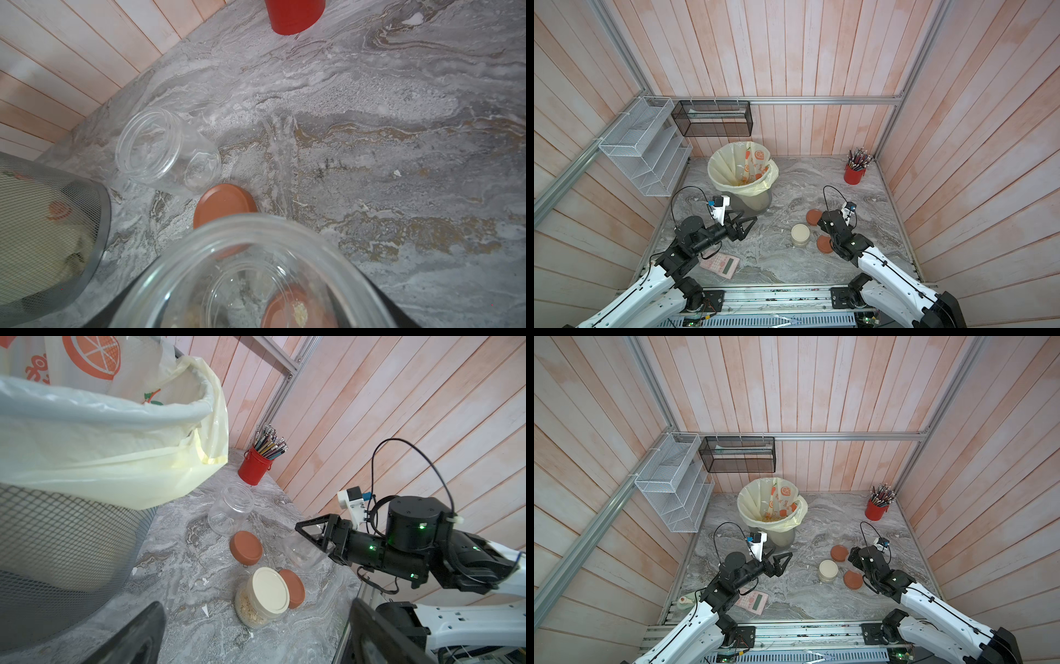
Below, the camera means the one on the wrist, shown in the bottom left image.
Taken left-right from the claw, the cream-lidded jar at (264, 598) is located 1.1 cm to the right.
Along where the gripper points, the separation between its tips and the cream-lidded jar at (264, 598) is 14.3 cm.
